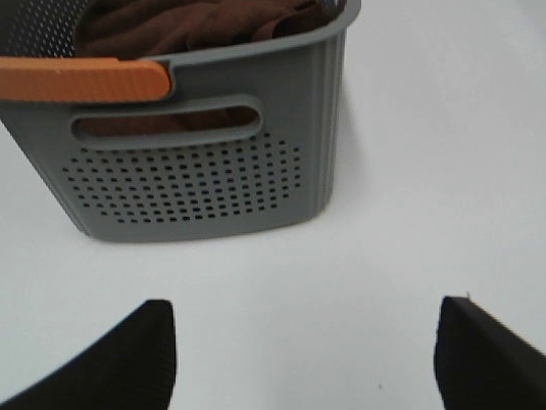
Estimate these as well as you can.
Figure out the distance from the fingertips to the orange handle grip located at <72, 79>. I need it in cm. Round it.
23 cm

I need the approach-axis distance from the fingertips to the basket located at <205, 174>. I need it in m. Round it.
0.25 m

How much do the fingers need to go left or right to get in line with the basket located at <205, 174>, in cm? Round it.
left: 7 cm

